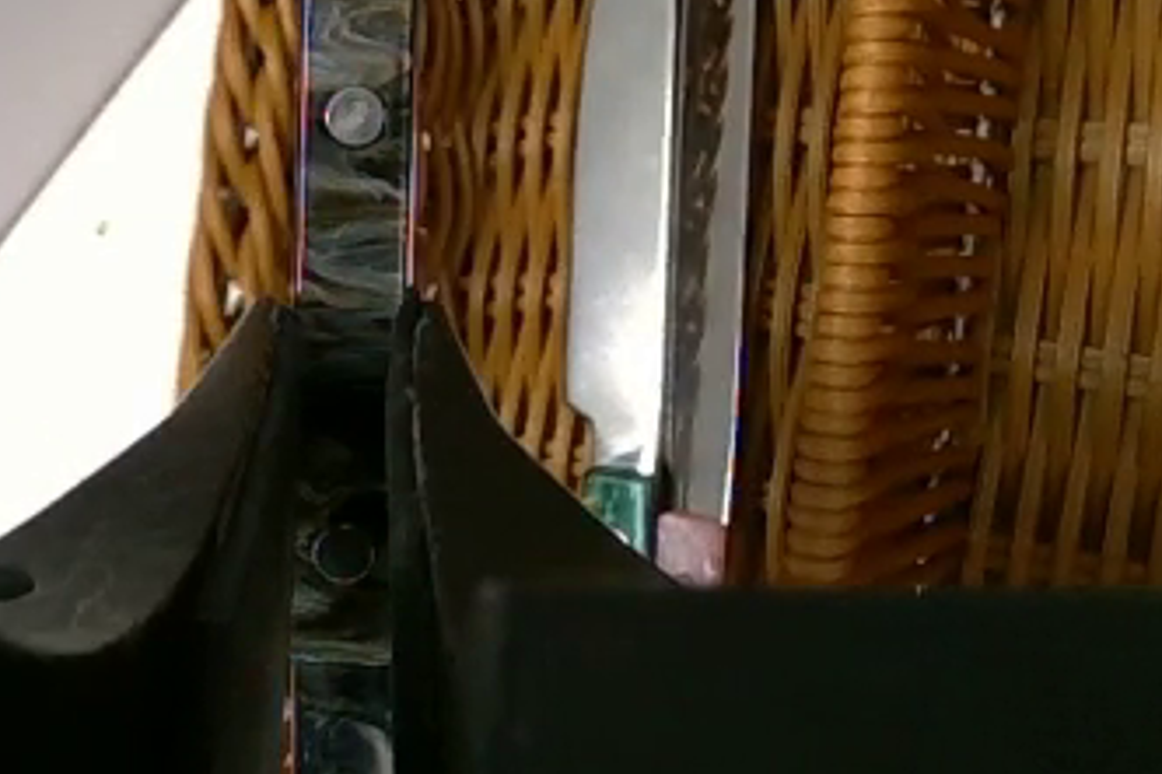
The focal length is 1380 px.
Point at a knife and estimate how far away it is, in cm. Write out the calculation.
Pixel: (666, 103)
Endpoints: (576, 163), (748, 171)
Apparent size = sqrt((748 - 576)^2 + (171 - 163)^2) = 172 px
Real size ≈ 2.9 cm
Depth = focal length * real size / apparent size = 1380 * 2.9 / 172 = 23.3 cm
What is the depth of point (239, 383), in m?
0.118
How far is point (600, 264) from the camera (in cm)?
22.9
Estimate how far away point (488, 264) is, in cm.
24.9
